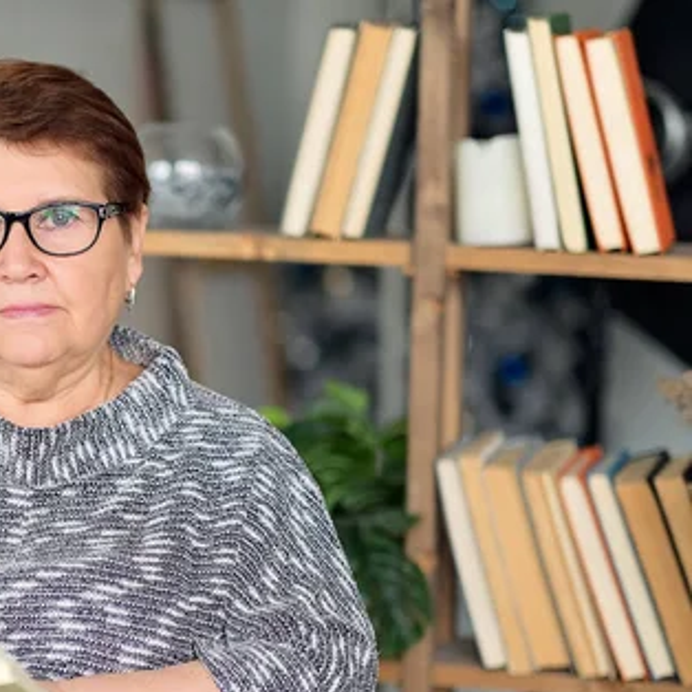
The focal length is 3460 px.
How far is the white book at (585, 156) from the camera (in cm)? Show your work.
Edges: (563, 34), (613, 251)
Actual size ≈ 28.9 cm
Size in pixels = √((613 - 563)² + (251 - 34)²) = 223 px
Distance = focal length × actual size / size in pixels = 3460 × 28.9 / 223 = 448.4 cm
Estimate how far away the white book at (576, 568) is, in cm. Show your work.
Edges: (559, 464), (597, 677)
Actual size ≈ 29.2 cm
Size in pixels = √((597 - 559)² + (677 - 464)²) = 216 px
Distance = focal length × actual size / size in pixels = 3460 × 29.2 / 216 = 467.7 cm
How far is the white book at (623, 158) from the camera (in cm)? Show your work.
Edges: (598, 37), (650, 254)
Actual size ≈ 28.8 cm
Size in pixels = √((650 - 598)² + (254 - 37)²) = 223 px
Distance = focal length × actual size / size in pixels = 3460 × 28.8 / 223 = 446.9 cm
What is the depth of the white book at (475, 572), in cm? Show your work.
Edges: (443, 454), (494, 669)
Actual size ≈ 30.4 cm
Size in pixels = √((494 - 443)² + (669 - 454)²) = 221 px
Distance = focal length × actual size / size in pixels = 3460 × 30.4 / 221 = 475.9 cm
